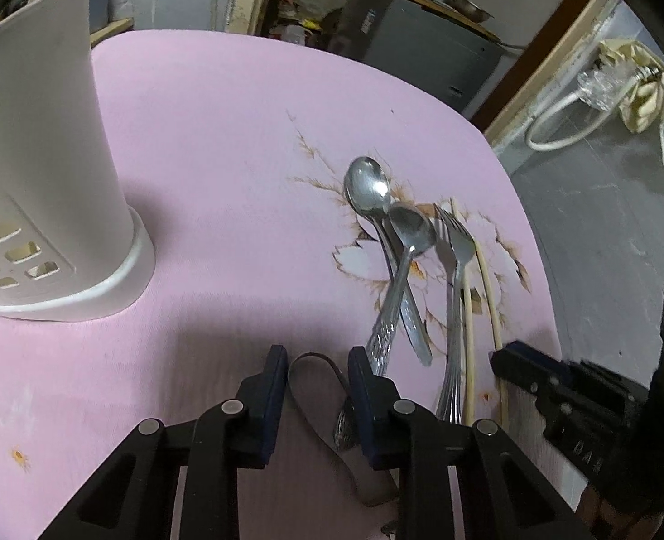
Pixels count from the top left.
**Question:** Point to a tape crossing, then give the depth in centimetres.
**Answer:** There isn't a tape crossing in this view.

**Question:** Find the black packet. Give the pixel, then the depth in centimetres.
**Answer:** I can't answer that: there isn't a black packet in the photo.

**Question:** What's the straight distance from the surface at (275, 342) over to the surface at (350, 359)?
**Answer:** Around 3.5 centimetres.

**Question:** Point to the pink floral cloth.
**Answer:** (213, 149)

**Question:** Can the camera see the fork right now?
**Answer:** Yep.

